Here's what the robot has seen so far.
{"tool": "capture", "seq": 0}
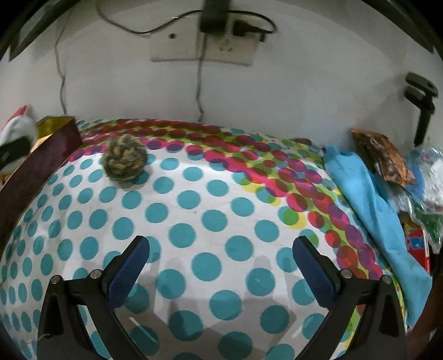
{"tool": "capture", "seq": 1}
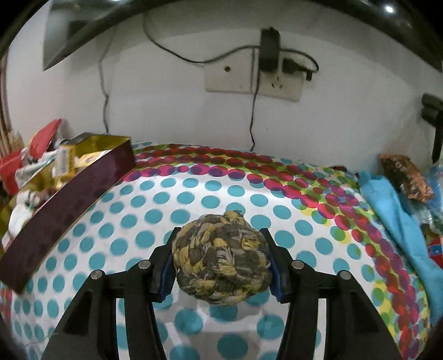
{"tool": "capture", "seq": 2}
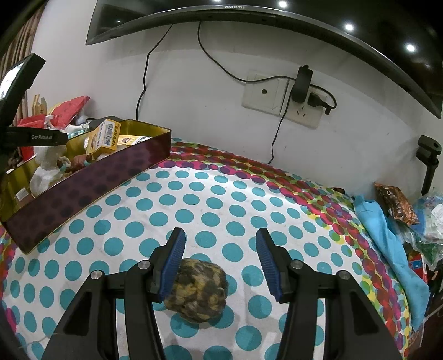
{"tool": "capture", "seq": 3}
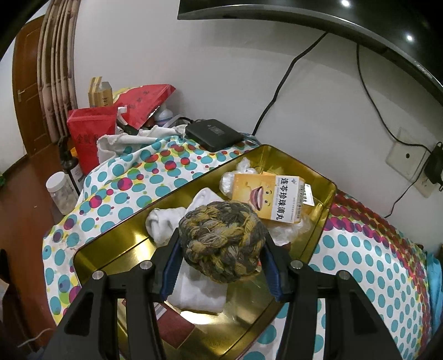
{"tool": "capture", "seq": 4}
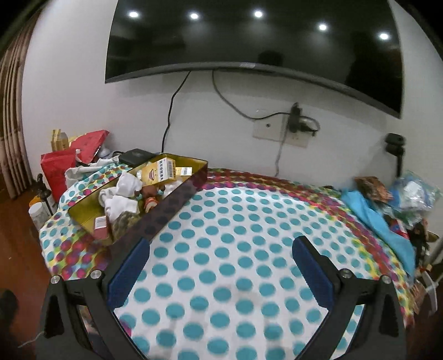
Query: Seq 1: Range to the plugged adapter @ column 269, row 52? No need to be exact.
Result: The depth is 7 in.
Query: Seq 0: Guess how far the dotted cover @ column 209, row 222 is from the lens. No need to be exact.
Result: It's 6 in away.
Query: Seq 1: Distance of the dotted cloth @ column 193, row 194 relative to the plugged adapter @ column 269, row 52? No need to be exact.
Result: Just about 9 in.
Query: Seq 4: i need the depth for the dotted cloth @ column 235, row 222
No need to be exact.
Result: Maybe 13 in.
